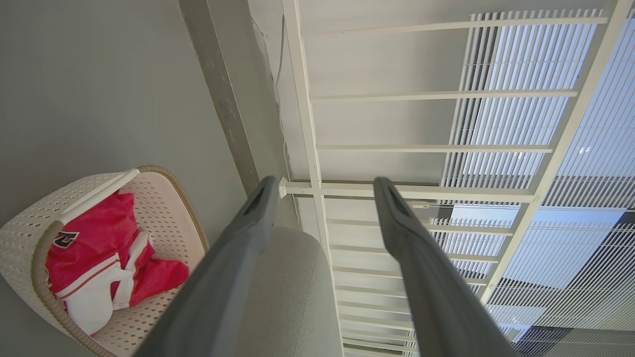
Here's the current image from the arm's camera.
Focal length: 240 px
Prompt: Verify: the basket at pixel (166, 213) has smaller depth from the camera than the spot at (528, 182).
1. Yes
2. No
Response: 1

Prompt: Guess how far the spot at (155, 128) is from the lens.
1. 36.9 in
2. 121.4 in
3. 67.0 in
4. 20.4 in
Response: 4

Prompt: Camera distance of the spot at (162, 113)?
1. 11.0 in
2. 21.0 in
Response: 2

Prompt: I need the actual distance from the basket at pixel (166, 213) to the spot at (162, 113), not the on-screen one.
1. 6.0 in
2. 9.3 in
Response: 2

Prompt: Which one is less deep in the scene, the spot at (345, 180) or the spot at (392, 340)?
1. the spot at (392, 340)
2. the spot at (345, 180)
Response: 2

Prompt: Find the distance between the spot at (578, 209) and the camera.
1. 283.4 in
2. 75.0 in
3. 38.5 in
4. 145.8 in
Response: 3

